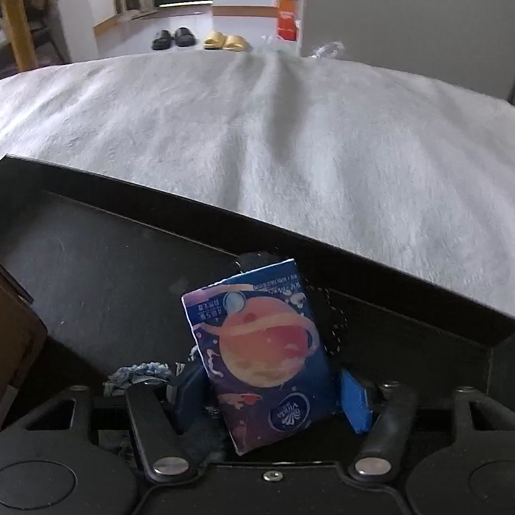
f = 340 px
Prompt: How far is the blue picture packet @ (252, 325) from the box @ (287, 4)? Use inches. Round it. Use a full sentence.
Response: The actual distance between the blue picture packet @ (252, 325) and the box @ (287, 4) is close to 76 in.

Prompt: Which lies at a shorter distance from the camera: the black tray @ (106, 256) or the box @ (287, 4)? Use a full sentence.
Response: Measured from the camera, the closer of the black tray @ (106, 256) and the box @ (287, 4) is the black tray.

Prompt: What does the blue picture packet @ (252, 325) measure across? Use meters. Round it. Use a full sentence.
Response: For the blue picture packet @ (252, 325), the width is 0.04 m.

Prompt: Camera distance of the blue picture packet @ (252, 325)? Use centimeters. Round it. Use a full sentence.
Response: The blue picture packet @ (252, 325) sits 12 cm from the camera.

